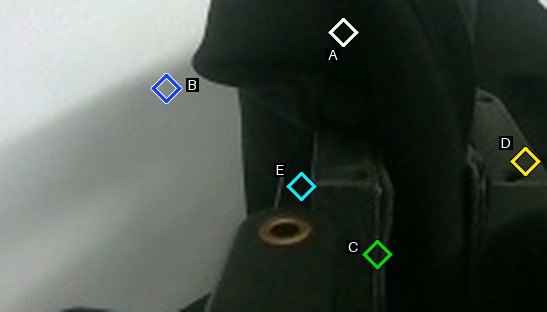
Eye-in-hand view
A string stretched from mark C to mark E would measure two centimetres.
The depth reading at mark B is nineteen centimetres.
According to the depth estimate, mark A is nine centimetres from the camera.
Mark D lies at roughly eight centimetres from the camera.
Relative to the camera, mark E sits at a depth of ten centimetres.
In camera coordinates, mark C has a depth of eight centimetres.
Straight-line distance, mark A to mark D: three centimetres.
